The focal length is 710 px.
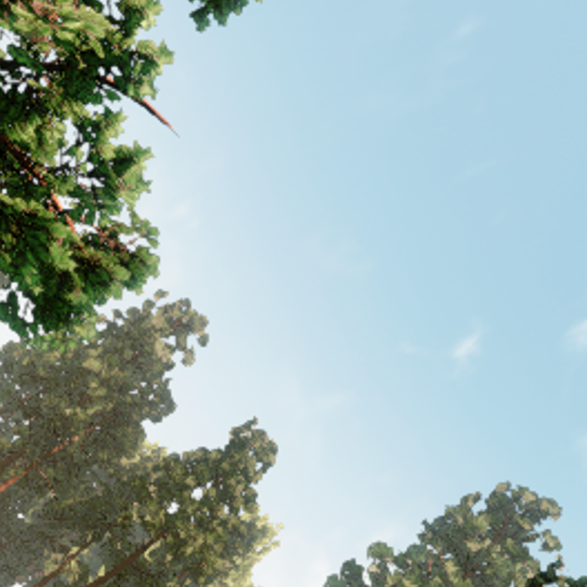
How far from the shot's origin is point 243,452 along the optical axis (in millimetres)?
63481

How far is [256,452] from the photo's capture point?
212 ft

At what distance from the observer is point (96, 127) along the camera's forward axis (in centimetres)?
711

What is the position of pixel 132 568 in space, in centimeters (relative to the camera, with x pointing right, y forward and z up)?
(-1496, 6158, -2543)

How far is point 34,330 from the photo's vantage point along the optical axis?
911cm

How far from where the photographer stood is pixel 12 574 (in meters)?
71.5

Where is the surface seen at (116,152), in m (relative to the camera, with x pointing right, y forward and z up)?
(-1.84, 7.34, 1.39)

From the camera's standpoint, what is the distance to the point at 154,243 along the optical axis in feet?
29.5

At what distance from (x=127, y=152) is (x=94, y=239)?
69.7 inches

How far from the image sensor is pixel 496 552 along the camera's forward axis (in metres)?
79.2

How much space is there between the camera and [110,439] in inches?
2662

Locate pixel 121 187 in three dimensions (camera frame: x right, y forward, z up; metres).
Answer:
(-1.79, 7.30, 1.03)

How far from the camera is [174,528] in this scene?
57.7 metres
